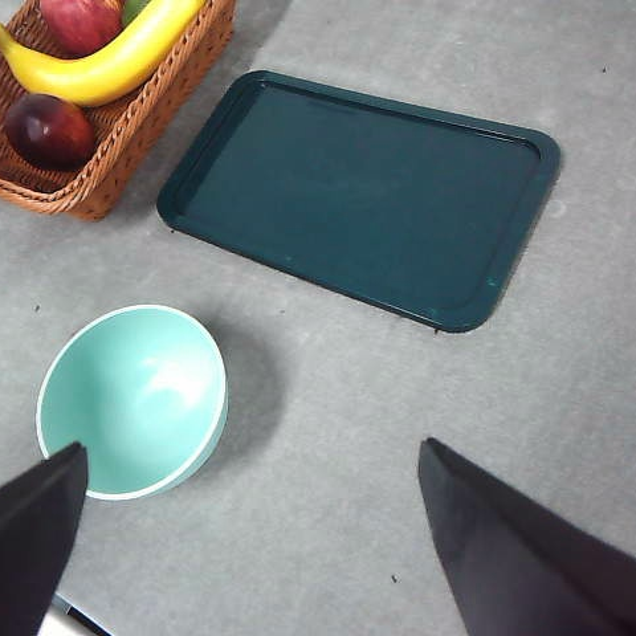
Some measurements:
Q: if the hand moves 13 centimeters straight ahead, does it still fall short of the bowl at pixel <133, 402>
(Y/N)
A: Y
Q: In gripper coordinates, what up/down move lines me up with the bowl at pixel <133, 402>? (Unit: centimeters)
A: Down: 12.9 centimeters
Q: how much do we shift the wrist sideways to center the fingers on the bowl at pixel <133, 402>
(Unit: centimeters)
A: Left: 8.2 centimeters
